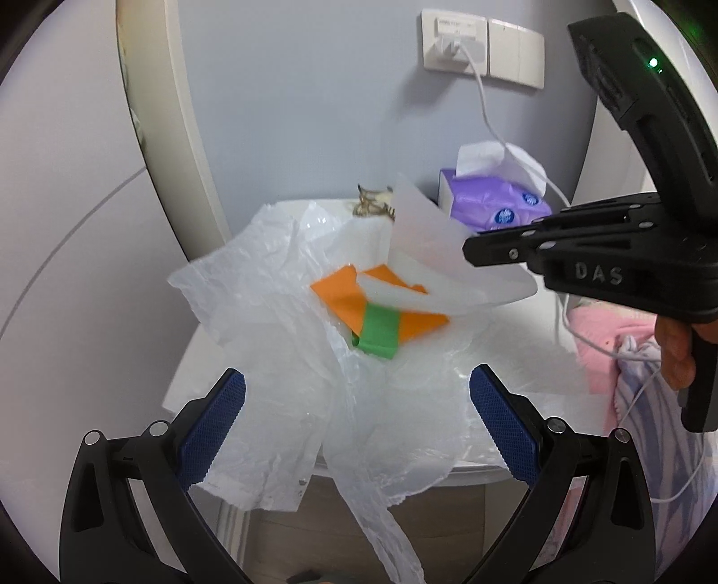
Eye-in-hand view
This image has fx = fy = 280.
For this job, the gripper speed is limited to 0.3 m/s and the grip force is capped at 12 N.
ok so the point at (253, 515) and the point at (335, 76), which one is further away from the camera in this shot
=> The point at (253, 515).
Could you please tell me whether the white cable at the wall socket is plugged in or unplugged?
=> Plugged in
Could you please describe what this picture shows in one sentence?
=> Two black grippers, one of them hand-held, are at a small white table covered with crumpled translucent plastic, orange and green pieces, a pale sheet and a purple tissue pack.
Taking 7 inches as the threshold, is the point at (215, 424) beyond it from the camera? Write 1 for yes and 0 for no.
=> 0
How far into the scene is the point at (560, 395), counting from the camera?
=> 7.3 inches.
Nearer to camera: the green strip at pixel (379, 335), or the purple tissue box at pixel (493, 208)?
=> The green strip.
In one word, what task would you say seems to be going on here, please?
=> Tidying
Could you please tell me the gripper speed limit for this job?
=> The gripper speed is limited to 0.3 m/s.
